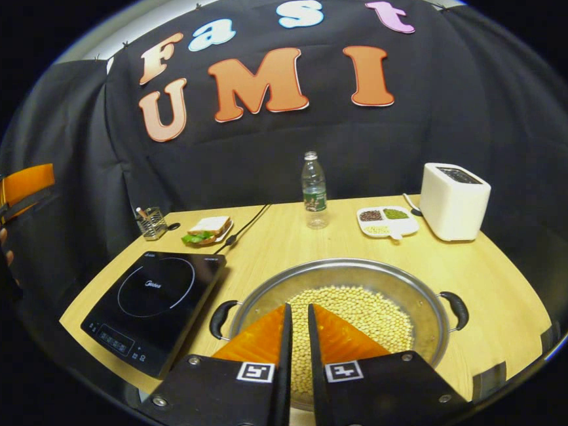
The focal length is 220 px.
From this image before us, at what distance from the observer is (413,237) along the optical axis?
0.42 m

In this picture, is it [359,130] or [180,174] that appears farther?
[180,174]

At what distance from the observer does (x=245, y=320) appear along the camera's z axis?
23.0cm

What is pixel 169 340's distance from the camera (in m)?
0.20

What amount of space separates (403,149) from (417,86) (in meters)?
0.28

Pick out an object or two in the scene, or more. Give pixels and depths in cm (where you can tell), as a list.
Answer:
- black induction cooktop (154, 299): 27.9 cm
- white toaster (454, 200): 31.6 cm
- divided dish (386, 220): 49.0 cm
- black cable (246, 223)
- water bottle (314, 191)
- wooden table (498, 282)

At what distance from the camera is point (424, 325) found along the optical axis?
0.596 feet

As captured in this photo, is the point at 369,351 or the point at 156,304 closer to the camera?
the point at 369,351

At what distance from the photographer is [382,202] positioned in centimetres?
63.1

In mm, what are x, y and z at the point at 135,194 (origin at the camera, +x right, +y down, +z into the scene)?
(-711, -99, 820)

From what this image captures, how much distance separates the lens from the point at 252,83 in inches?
22.26

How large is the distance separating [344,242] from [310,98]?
51.0 centimetres

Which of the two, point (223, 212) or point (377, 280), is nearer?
point (377, 280)

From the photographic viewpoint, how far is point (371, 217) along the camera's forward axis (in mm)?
519

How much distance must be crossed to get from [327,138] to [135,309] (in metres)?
0.72

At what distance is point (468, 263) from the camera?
11.66 inches

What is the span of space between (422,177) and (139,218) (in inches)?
37.96

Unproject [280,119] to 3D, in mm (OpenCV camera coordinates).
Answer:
(-17, -348, 628)
